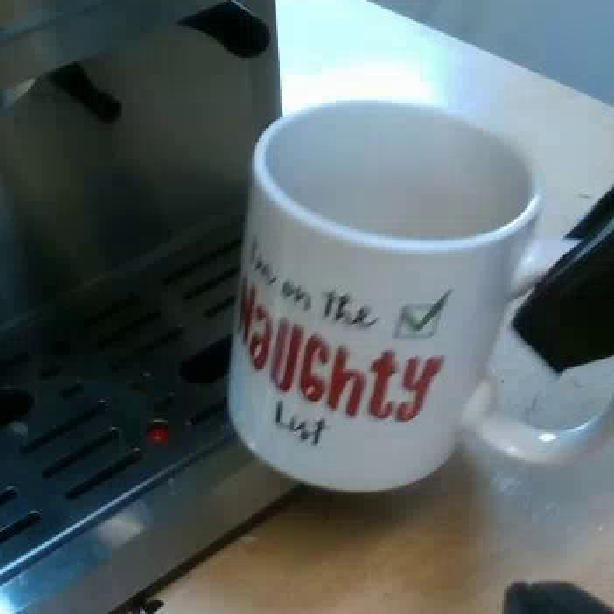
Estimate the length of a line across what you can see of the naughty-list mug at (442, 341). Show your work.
Actual size ≈ 10.8 cm
Edge pixels: (431, 470), (461, 120)
Apparent size = √((461 − 431)² + (470 − 120)²) = 351 px
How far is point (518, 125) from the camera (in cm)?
67.9
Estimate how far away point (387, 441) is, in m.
0.32
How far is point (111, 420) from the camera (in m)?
0.42
